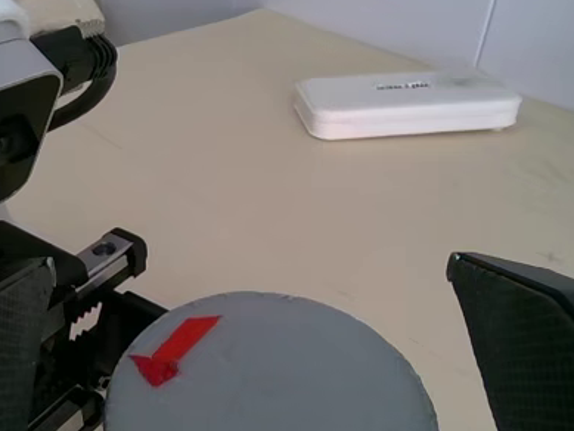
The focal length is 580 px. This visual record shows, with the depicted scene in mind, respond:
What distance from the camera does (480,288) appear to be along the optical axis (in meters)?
0.10

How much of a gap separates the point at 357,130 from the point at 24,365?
50.6 cm

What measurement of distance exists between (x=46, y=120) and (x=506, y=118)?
55.0cm

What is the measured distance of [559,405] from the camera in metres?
0.08

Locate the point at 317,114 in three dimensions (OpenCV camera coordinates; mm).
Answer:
(27, -93, 551)

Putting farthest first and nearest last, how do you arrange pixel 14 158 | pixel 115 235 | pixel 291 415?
pixel 115 235 → pixel 14 158 → pixel 291 415

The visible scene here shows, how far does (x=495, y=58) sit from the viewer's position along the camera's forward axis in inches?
27.50

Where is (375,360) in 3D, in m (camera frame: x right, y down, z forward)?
(0.014, 0.024, 0.096)

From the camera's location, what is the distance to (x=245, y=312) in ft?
0.34

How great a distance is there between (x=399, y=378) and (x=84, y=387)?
95 millimetres

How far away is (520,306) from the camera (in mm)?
86

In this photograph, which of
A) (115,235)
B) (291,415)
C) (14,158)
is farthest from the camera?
(115,235)

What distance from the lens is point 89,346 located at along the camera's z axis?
152mm

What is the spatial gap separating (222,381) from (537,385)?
0.04 metres

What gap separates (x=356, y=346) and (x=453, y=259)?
0.02 metres

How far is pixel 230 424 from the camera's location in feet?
0.27

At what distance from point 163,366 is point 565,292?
58 mm

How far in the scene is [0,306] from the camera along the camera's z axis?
0.250 feet

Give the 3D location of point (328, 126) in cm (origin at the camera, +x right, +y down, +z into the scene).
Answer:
(3.7, -8.3, 55.7)

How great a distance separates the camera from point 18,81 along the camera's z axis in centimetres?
10.3

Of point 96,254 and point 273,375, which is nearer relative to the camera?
point 273,375

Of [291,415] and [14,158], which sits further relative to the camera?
[14,158]

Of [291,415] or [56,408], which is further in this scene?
[56,408]
